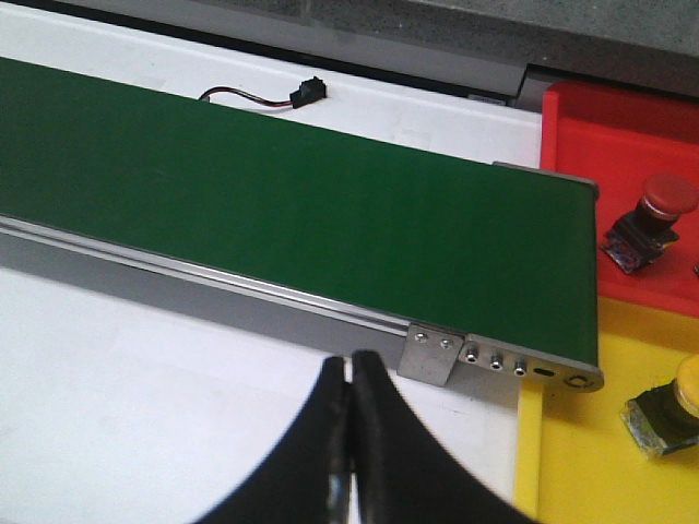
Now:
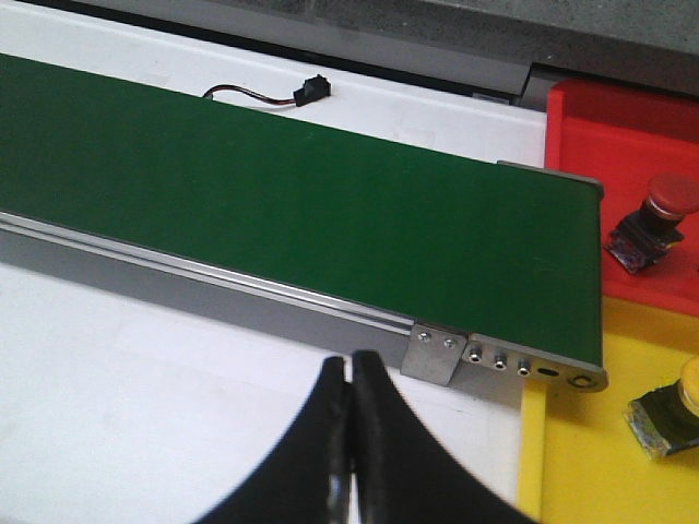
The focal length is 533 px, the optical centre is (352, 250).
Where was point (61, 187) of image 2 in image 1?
[57, 189]
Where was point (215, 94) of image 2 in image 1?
[212, 96]
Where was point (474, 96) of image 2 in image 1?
[470, 97]
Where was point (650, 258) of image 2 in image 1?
[646, 258]
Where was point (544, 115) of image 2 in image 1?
[539, 116]
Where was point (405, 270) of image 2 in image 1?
[401, 270]
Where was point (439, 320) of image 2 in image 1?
[436, 321]
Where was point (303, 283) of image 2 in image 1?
[299, 284]
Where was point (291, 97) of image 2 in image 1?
[287, 99]
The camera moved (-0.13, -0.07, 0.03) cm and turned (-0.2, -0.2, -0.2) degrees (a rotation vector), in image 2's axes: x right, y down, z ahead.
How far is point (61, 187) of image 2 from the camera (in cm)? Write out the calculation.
In image 1: (57, 189)
Lens distortion: small
Corrected for the turn = (57, 189) rotated by (0.2, 0.2, 0.2) degrees = (60, 186)
Parallax in x = 60 - 61 = -1 px, too small to triangulate
Estimated depth ≈ 37.2 cm
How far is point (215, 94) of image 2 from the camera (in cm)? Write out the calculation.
In image 1: (212, 96)
Lens distortion: small
Corrected for the turn = (212, 96) rotated by (0.2, 0.2, 0.2) degrees = (214, 94)
Parallax in x = 214 - 215 = -1 px, too small to triangulate
Estimated depth ≈ 53.9 cm
